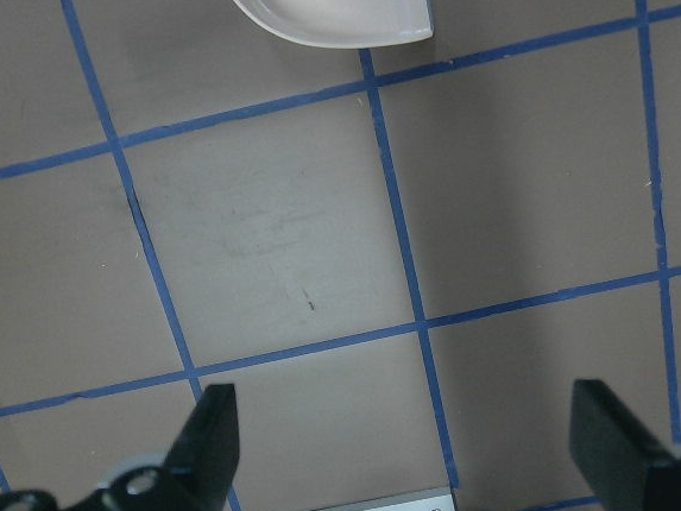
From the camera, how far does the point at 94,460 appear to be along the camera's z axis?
1.951ft

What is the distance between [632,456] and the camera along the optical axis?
0.356ft

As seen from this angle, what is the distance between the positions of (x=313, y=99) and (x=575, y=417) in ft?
1.310

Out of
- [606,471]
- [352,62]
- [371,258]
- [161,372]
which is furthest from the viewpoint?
[161,372]

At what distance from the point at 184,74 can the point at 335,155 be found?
147 mm

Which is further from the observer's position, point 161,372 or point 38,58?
point 161,372

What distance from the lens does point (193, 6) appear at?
0.471 meters

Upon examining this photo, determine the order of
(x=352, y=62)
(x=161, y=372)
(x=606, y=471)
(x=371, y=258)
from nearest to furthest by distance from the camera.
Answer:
(x=606, y=471) < (x=352, y=62) < (x=371, y=258) < (x=161, y=372)

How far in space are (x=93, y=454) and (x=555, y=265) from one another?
508 millimetres

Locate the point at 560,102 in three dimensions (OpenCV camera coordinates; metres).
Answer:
(0.193, -0.134, 0.478)

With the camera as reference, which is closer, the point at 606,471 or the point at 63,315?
the point at 606,471

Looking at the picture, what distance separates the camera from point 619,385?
21.60 inches

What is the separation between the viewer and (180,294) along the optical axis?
0.540m

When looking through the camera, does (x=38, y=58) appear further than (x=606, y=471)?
Yes

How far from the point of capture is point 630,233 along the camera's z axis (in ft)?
1.663

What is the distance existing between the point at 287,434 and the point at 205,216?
23.8 cm

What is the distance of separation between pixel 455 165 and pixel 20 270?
421mm

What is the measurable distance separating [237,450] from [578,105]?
447mm

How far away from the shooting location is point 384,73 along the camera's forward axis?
47.8 cm

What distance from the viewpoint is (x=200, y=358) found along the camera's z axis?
1.830 ft

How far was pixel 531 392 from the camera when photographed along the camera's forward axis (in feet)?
1.818

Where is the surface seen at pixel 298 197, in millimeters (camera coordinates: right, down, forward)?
(-38, -53, 510)

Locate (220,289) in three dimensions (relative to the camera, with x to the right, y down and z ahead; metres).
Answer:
(-0.114, 0.032, 0.537)
